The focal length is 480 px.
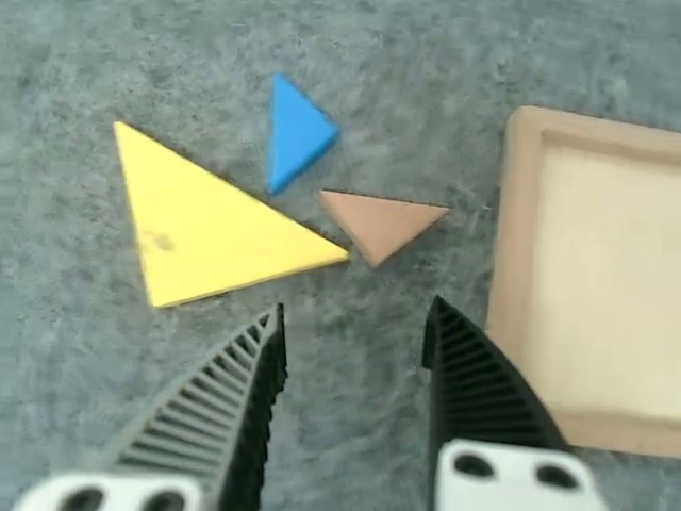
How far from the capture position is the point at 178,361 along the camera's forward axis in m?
0.157

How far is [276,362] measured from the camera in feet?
0.382

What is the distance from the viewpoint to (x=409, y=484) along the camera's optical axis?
0.155m

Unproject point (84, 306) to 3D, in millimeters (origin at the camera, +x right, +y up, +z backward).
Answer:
(-84, -15, -158)

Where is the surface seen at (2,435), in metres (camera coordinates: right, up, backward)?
(-0.107, -0.056, -0.151)

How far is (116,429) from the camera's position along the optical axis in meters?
0.153

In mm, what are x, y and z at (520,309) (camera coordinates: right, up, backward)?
(61, -16, -162)

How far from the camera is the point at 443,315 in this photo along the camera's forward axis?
123 millimetres

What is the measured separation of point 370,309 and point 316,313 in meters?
0.018

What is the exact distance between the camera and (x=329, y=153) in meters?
0.170

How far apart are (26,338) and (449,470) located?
0.145 metres

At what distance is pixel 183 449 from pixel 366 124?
0.126 meters

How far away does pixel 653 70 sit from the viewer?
177mm

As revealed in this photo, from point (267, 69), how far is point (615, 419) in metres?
0.168

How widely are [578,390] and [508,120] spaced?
96mm

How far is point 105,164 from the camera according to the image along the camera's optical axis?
6.52 inches

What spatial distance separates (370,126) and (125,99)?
87 mm

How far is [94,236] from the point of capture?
0.162 m
